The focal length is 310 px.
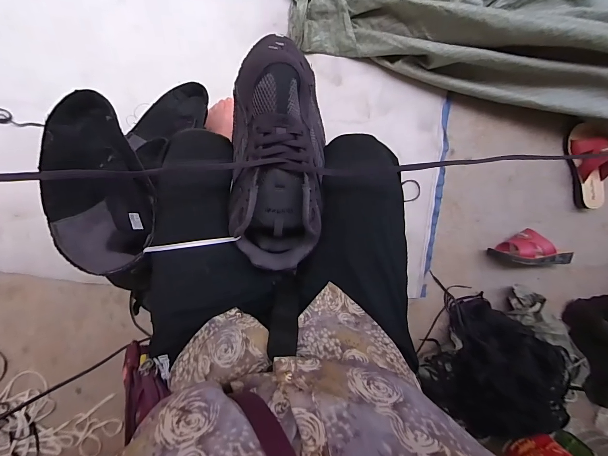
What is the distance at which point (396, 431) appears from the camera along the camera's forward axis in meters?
0.222

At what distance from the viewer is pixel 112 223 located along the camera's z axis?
0.506 meters

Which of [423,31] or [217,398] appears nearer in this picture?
[217,398]

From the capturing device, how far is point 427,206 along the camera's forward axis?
34.09 inches

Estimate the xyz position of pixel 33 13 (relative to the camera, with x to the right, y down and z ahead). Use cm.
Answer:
(-61.9, -49.0, 73.9)

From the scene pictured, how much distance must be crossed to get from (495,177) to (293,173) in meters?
0.758

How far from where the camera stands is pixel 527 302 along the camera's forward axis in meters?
0.855

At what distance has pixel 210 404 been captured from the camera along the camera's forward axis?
0.243 meters

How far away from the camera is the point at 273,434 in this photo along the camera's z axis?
0.756ft

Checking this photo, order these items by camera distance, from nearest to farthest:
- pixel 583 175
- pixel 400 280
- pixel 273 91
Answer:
pixel 273 91, pixel 400 280, pixel 583 175

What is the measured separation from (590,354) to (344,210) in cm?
105.9

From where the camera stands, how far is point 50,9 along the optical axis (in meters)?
0.746

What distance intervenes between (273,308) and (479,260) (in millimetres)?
749

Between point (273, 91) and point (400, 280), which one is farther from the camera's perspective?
point (400, 280)

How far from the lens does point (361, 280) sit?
0.396 meters

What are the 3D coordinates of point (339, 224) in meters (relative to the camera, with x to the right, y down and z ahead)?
(0.045, -0.004, 0.402)

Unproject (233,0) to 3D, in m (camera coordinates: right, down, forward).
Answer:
(-0.175, -0.570, 0.805)

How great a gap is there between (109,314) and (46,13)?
2.384ft

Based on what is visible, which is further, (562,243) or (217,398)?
(562,243)

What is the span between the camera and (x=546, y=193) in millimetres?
904

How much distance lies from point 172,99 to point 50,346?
71.1 centimetres

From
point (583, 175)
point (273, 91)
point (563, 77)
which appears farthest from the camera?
point (583, 175)

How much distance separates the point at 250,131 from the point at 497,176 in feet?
2.618
